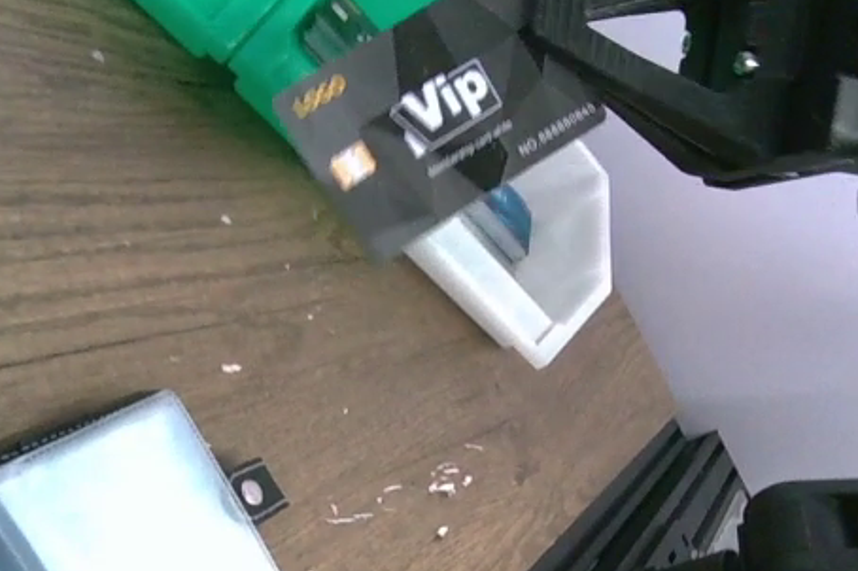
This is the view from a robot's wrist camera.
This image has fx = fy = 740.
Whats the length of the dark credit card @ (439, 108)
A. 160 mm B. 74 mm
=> B.
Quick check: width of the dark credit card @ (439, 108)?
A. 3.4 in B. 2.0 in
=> B.
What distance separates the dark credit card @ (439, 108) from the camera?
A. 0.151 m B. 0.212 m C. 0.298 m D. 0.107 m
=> B.
